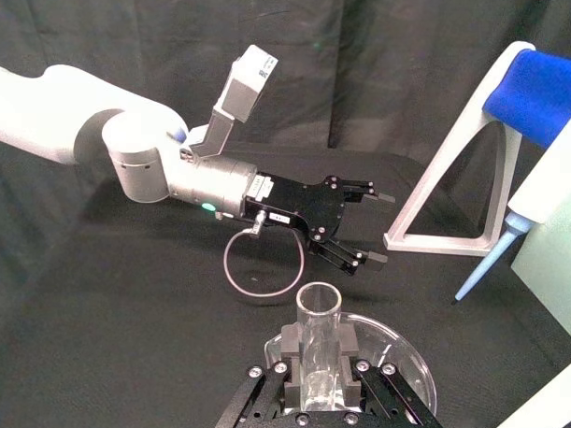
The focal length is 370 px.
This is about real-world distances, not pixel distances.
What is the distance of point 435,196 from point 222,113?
19.24 inches

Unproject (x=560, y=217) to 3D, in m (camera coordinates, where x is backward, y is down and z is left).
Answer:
(-0.751, 0.007, -0.571)

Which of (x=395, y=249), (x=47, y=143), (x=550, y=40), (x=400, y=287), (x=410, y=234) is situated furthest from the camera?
(x=550, y=40)

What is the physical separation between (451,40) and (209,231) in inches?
23.07

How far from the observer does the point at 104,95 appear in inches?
15.50

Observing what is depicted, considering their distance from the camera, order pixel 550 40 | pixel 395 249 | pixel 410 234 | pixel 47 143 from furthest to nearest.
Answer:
pixel 550 40 → pixel 410 234 → pixel 395 249 → pixel 47 143

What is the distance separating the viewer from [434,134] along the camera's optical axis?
0.804 metres

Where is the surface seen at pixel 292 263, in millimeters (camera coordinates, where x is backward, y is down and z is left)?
(-465, 62, -10)

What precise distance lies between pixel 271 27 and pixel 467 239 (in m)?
0.500

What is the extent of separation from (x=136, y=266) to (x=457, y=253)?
0.431 metres

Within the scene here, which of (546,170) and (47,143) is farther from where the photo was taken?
(47,143)

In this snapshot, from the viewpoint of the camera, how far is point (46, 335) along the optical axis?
346 mm

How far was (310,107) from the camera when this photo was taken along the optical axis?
75.9 cm

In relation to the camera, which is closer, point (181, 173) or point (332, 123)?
point (181, 173)

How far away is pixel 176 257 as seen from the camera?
453 millimetres

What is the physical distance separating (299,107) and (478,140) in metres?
0.393

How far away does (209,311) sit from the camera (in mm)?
387

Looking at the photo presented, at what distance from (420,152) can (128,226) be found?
0.637 m

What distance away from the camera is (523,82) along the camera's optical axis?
0.360 meters

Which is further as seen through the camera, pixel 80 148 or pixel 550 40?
pixel 550 40

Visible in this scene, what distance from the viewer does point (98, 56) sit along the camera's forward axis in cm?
72.8

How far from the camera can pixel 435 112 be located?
77.7 cm

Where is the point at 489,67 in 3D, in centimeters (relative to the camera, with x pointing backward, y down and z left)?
(-71.9, -28.9, -40.2)
